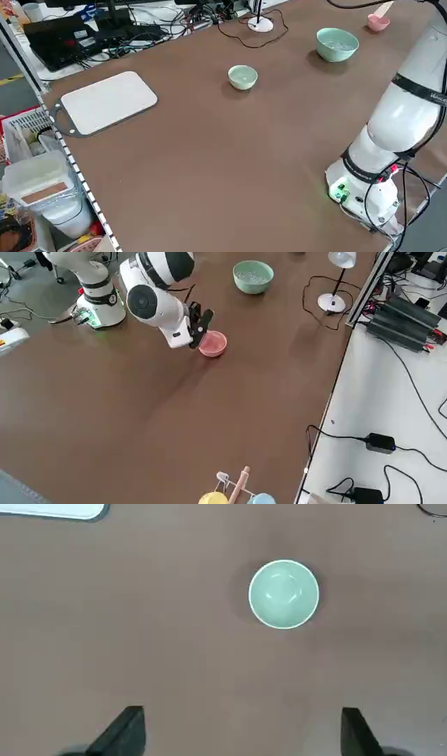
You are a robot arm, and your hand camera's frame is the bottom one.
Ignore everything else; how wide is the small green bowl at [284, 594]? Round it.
12 centimeters
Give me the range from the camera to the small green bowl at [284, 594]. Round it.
61 centimeters
